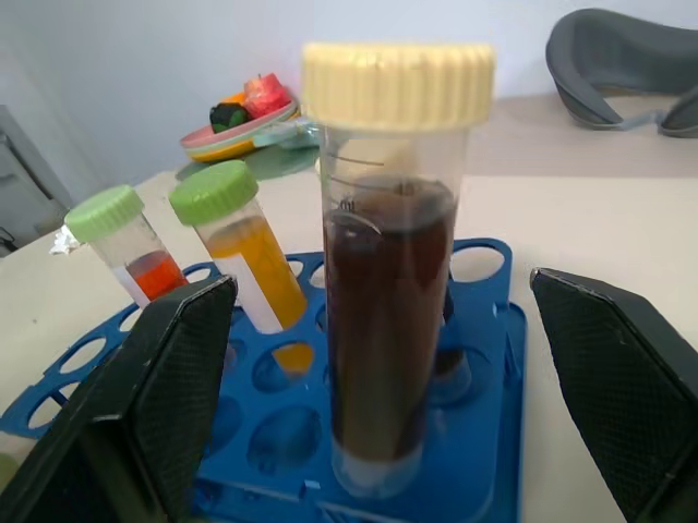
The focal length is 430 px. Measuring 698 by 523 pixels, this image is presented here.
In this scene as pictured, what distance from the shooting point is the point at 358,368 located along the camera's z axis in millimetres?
100

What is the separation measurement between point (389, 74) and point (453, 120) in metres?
0.013

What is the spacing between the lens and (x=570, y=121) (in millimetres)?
395

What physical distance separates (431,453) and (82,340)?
22.0 centimetres

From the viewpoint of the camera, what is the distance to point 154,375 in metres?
0.061

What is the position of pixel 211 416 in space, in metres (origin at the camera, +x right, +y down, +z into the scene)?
(-0.025, 0.028, 0.079)

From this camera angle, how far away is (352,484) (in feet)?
0.386

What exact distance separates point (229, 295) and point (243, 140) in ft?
1.944

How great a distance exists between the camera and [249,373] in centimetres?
17.7

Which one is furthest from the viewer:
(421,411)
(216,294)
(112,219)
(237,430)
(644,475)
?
(112,219)

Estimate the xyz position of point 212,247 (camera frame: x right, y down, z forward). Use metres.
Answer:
(-0.053, -0.006, 0.175)

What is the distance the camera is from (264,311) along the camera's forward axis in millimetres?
191

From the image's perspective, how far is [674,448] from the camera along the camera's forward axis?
5.8cm

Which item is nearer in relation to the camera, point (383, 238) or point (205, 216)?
point (383, 238)

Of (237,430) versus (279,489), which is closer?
(279,489)

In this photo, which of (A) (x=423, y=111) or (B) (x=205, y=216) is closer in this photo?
(A) (x=423, y=111)

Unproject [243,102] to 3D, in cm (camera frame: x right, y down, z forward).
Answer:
(-17.2, -27.3, 73.5)

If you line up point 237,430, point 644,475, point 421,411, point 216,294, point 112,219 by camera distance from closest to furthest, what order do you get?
point 644,475 < point 216,294 < point 421,411 < point 237,430 < point 112,219

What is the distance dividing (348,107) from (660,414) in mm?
64

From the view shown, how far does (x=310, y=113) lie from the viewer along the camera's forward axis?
7.6cm

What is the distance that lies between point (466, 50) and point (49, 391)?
0.787ft

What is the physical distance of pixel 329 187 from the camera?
85 millimetres
